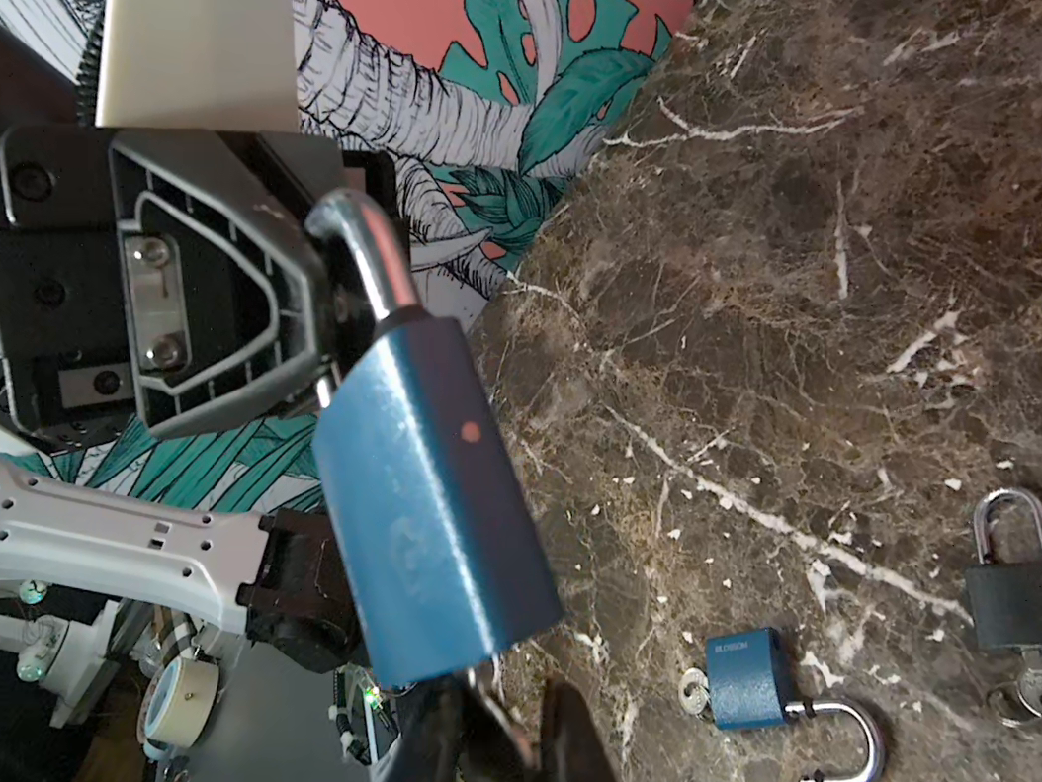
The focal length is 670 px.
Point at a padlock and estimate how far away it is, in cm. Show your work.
Pixel: (1023, 604)
Edges: (998, 490), (1032, 648)
Span in the image = sqrt((1032 - 998)^2 + (648 - 490)^2) = 162 px
Physical span ≈ 6.0 cm
Distance from the camera = focal length * physical span / span in the image = 670 * 6.0 / 162 = 24.8 cm
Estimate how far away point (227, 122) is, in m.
0.168
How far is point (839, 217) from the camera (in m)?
0.399
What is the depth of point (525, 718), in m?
0.412
